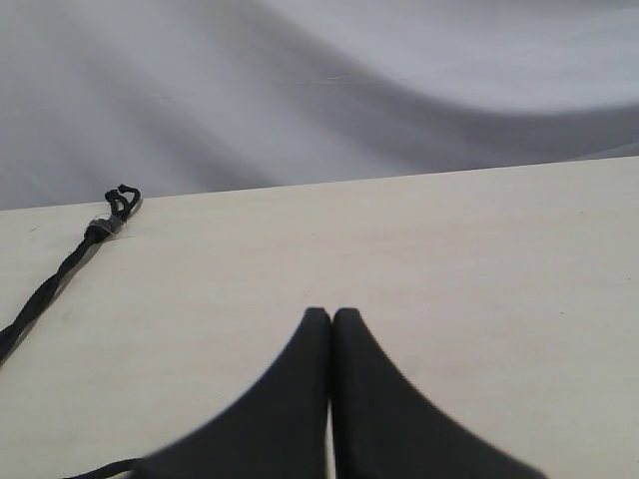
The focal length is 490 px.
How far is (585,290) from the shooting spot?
43.1 centimetres

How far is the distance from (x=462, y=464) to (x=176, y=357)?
39.5cm

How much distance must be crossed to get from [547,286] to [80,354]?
416 mm

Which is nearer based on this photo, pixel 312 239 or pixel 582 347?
pixel 582 347

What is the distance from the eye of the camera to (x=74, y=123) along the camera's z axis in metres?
0.964

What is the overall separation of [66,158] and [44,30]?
245 millimetres

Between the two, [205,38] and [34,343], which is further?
[205,38]

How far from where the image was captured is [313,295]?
1.540 feet

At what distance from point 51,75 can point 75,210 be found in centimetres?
35.2

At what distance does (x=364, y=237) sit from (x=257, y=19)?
1.624 ft

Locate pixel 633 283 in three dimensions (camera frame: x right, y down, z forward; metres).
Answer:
(0.274, 0.055, 0.432)

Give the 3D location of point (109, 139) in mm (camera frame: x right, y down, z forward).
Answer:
(-412, -160, 976)

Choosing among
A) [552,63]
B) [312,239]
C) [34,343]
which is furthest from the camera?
[552,63]

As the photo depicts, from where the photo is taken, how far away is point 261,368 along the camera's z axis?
0.392 meters

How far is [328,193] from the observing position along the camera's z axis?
66.9 centimetres

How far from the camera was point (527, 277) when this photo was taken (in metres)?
0.455

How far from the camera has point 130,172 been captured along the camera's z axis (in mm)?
1007

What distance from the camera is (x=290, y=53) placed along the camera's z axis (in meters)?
0.874

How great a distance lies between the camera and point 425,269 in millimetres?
485

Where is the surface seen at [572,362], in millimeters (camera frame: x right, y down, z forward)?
(184, 104, 361)

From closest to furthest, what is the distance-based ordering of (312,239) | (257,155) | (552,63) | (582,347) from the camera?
(582,347)
(312,239)
(552,63)
(257,155)

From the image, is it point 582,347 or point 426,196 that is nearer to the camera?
point 582,347

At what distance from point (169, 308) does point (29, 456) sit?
0.166 meters
